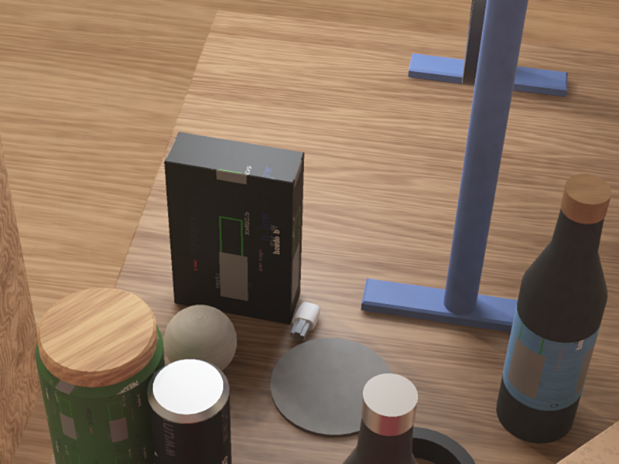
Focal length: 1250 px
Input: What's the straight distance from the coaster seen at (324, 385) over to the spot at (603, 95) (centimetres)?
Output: 48.1 centimeters
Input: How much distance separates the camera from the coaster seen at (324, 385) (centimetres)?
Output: 97.4 centimeters
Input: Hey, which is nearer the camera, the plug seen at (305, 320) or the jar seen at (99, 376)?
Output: the jar
